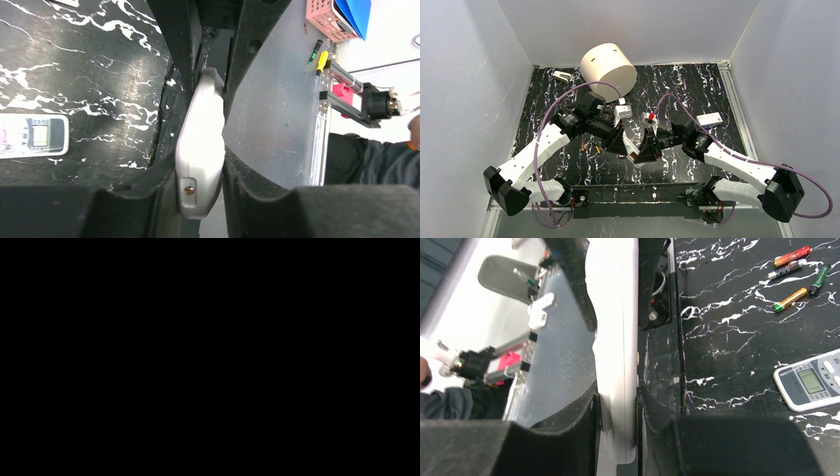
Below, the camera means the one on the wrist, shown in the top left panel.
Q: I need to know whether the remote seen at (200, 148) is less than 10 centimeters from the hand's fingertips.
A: yes
